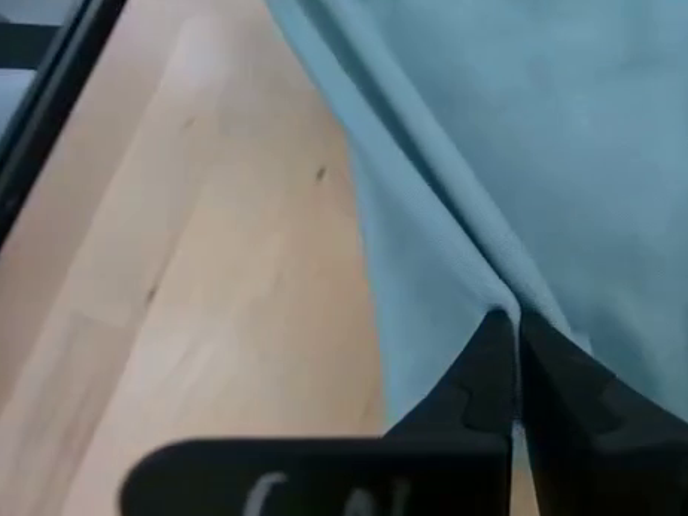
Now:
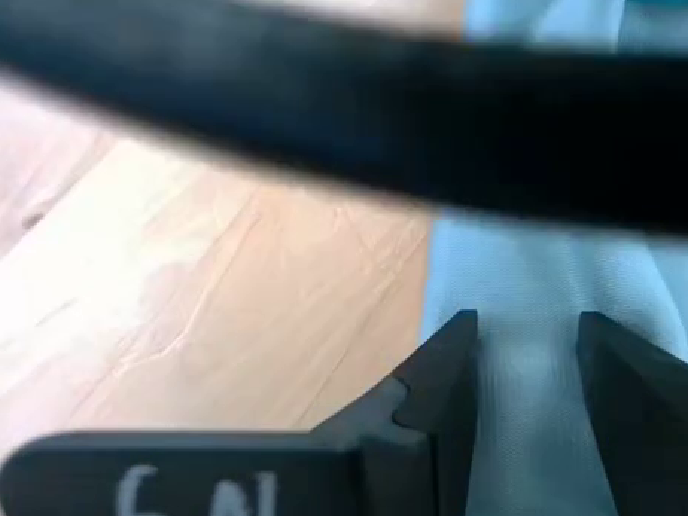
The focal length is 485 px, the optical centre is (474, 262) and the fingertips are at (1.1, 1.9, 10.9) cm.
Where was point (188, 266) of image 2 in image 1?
[265, 300]
